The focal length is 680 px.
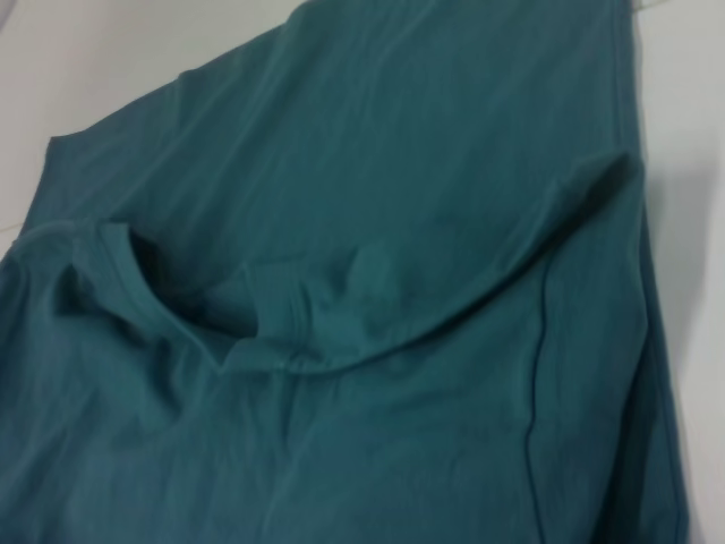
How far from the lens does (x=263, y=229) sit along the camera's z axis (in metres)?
0.419

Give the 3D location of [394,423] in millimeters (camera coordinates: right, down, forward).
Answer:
(11, 64, 297)

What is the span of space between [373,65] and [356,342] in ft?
0.660

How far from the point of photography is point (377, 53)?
443 mm

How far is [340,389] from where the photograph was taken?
1.062 ft

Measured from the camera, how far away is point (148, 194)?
1.684 feet

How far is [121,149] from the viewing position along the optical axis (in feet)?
1.916

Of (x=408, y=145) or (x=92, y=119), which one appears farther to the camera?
(x=92, y=119)

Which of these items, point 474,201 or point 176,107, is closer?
point 474,201

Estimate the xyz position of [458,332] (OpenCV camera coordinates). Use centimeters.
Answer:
(4.0, 2.5, 30.3)

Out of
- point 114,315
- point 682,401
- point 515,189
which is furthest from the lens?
point 114,315

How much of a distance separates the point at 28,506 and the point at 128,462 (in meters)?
0.084

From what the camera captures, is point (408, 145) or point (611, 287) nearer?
point (611, 287)

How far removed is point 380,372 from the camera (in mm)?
314

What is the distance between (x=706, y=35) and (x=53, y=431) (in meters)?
0.420

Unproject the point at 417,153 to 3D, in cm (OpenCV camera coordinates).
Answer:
(2.7, -6.7, 37.6)

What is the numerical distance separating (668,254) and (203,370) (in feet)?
0.809

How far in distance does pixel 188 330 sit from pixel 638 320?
0.791 ft

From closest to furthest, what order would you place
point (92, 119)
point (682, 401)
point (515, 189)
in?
point (682, 401)
point (515, 189)
point (92, 119)

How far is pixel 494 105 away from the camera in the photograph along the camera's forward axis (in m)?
0.361

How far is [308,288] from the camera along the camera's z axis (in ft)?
1.186

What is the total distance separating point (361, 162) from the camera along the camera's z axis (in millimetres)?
398
